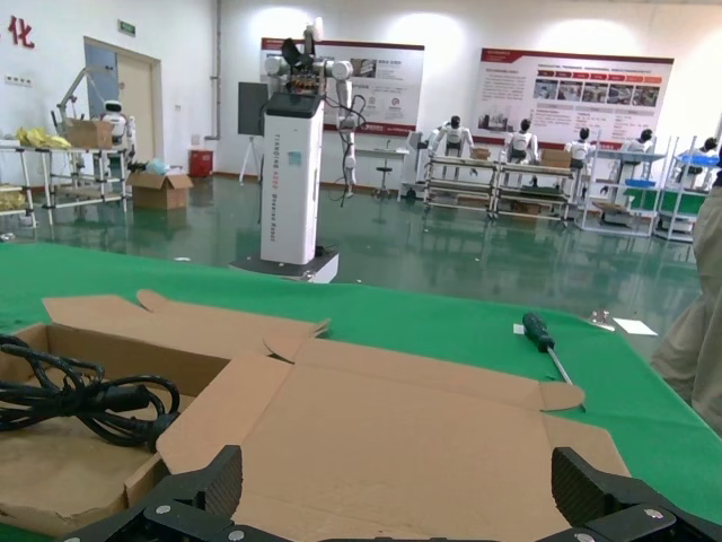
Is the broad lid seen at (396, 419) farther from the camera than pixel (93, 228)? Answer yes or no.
No.
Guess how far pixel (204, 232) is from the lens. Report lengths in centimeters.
Roughly 441 cm.
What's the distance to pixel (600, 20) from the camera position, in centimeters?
Roughly 586 cm.
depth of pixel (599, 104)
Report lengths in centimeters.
Roughly 606 cm.
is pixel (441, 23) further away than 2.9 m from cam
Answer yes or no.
Yes.
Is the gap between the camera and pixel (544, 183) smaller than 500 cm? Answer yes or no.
No.
